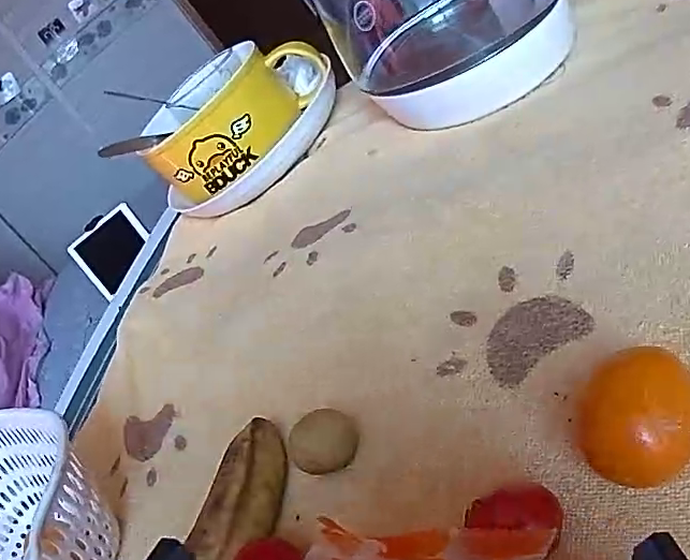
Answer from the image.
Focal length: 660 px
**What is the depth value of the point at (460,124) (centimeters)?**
about 40.1 centimeters

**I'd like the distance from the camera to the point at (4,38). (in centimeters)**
about 315.2 centimeters

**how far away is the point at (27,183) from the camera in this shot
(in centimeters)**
about 346.6 centimeters

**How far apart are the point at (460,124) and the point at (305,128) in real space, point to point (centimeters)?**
about 14.1 centimeters

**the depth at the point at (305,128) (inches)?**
about 19.6 inches

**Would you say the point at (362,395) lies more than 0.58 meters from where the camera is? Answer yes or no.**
no

